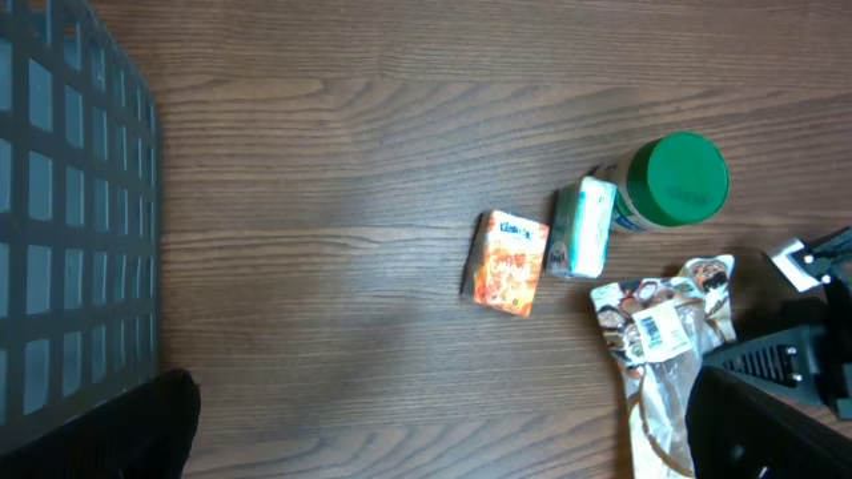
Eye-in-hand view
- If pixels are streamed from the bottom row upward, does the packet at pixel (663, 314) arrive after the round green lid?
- no
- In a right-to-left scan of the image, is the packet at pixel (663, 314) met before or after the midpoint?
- before
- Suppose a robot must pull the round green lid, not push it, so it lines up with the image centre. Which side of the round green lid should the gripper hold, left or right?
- left
